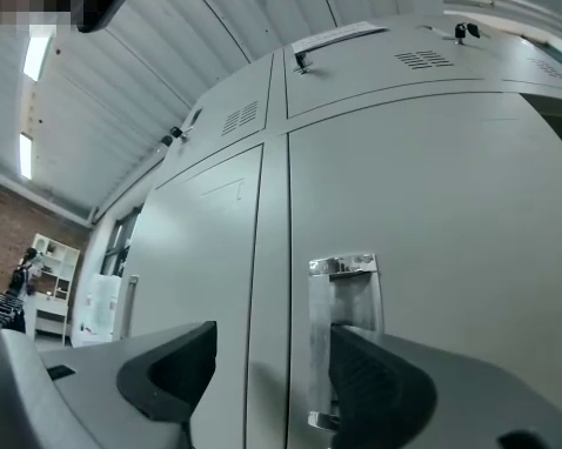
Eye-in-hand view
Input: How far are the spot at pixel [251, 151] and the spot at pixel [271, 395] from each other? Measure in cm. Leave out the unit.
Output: 23.8
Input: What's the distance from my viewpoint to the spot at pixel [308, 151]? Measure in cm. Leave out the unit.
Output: 16.4
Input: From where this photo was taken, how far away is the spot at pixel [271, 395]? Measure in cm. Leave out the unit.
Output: 8.7
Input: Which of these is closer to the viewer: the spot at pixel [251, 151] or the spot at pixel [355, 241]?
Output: spot at pixel [355, 241]
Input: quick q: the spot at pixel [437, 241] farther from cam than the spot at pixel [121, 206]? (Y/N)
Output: N
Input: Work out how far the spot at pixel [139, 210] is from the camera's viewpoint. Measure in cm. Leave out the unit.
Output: 249.1
